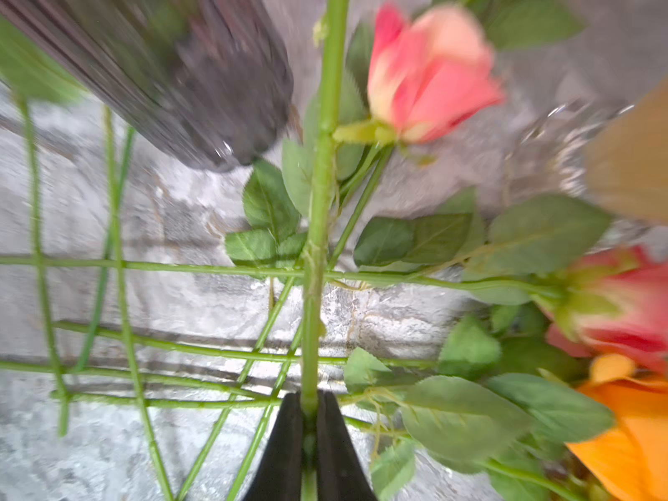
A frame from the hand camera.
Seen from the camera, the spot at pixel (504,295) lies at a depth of 180 mm.
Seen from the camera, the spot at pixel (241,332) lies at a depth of 203 mm.
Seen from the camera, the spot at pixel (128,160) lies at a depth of 200 mm.
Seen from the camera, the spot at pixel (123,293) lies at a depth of 203 mm.
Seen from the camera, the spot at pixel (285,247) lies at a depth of 190 mm.
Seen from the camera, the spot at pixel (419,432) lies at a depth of 156 mm.
